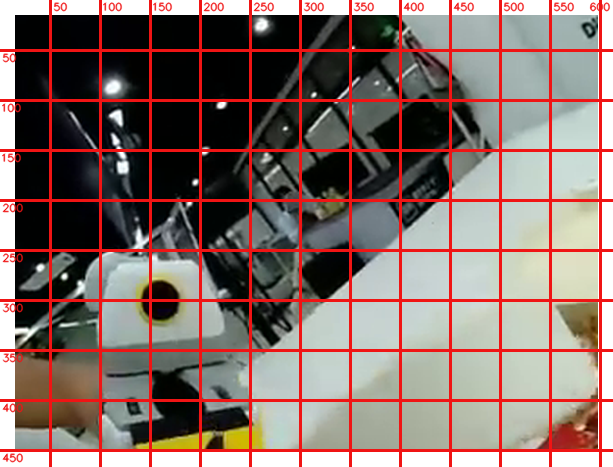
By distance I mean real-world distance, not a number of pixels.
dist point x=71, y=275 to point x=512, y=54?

547cm

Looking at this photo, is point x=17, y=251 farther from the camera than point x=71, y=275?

nope

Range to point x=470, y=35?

215cm

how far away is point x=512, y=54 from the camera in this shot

201cm

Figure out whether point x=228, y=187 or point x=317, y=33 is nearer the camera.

point x=228, y=187

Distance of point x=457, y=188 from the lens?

93cm

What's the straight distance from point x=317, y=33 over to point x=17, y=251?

449cm

